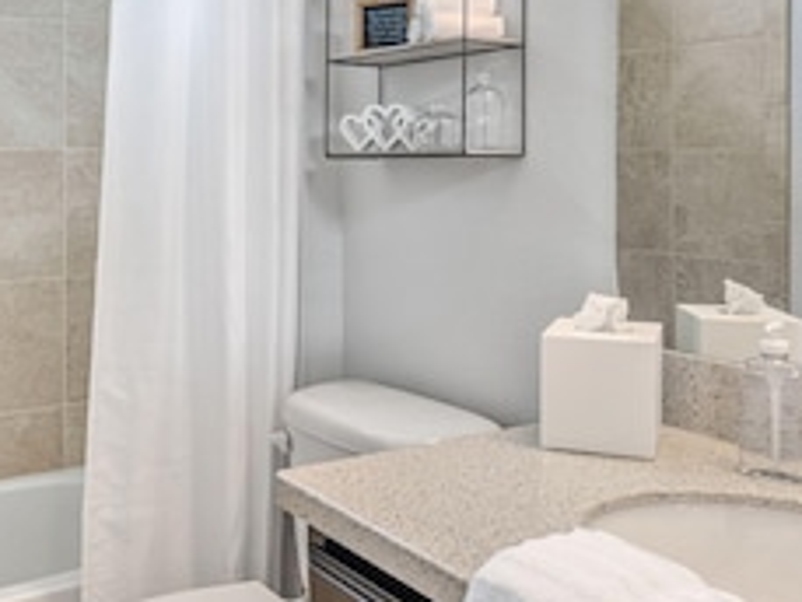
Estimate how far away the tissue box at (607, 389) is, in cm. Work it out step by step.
Endpoints: (629, 322), (630, 459)
Real size ~ 17.8 cm
Size in pixels = sqrt((630 - 629)**2 + (459 - 322)**2) = 137 px
Focal length ~ 940 px
Distance from the camera = focal length * real size / size in pixels = 940 * 17.8 / 137 = 122.1 cm
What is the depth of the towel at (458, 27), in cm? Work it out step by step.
Endpoints: (410, 29), (506, 29)
Real size ~ 16.7 cm
Size in pixels = 506 - 410 = 96 px
Distance from the camera = focal length * real size / size in pixels = 940 * 16.7 / 96 = 163.5 cm
